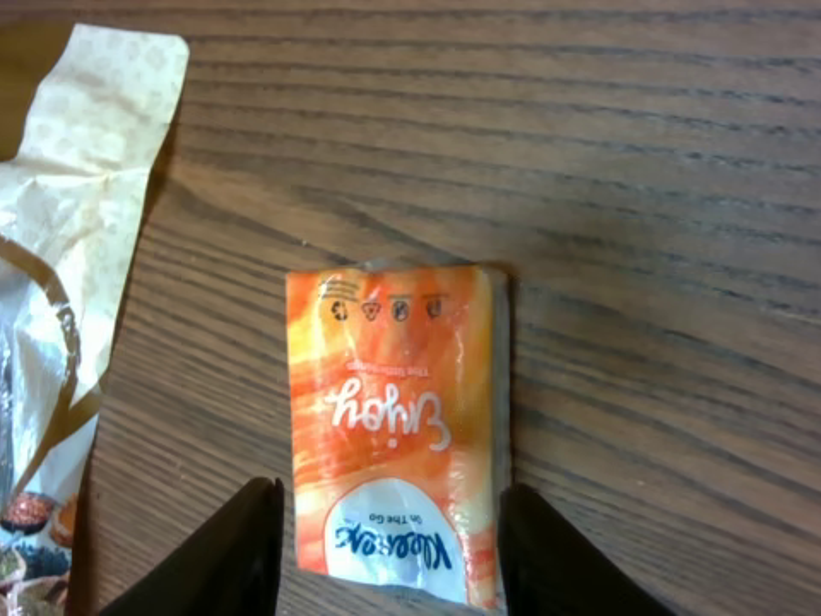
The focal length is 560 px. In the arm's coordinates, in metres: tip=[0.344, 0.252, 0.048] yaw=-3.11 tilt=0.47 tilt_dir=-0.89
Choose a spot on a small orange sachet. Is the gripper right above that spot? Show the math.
Small orange sachet: at (394, 332)
Spot straight below the gripper: (428, 463)
Error right in the image ~ -0.008 m
Error up in the image ~ 0.027 m
Image right, in the arm's axes = (cos(yaw), sin(yaw)) = (cos(-3.11), sin(-3.11)) = (-1.000, -0.032)
Image up, in the arm's axes = (-sin(yaw), cos(yaw)) = (0.032, -1.000)
Move = error right * image right + error up * image up = -0.008 * (-1.000, -0.032) + 0.027 * (0.032, -1.000) = (0.009, -0.027) m
Goal = tip + move = (0.344, 0.252) + (0.009, -0.027) = (0.353, 0.225) m
Distance to move = sqrt(0.009**2 + (-0.027)**2) = 0.028 m
Lined up (within 0.02 m)? 0.028 >= 0.02, so no
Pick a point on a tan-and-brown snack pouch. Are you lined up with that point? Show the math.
Tan-and-brown snack pouch: at (14, 112)
Spot straight below the gripper: (428, 463)
Error right in the image ~ -0.136 m
Error up in the image ~ 0.088 m
Image right, in the arm's axes = (cos(yaw), sin(yaw)) = (cos(-3.11), sin(-3.11)) = (-1.000, -0.032)
Image up, in the arm's axes = (-sin(yaw), cos(yaw)) = (0.032, -1.000)
Move = error right * image right + error up * image up = -0.136 * (-1.000, -0.032) + 0.088 * (0.032, -1.000) = (0.139, -0.084) m
Goal = tip + move = (0.344, 0.252) + (0.139, -0.084) = (0.483, 0.168) m
Distance to move = sqrt(0.139**2 + (-0.084)**2) = 0.162 m
Lined up (within 0.02 m)? 0.162 >= 0.02, so no
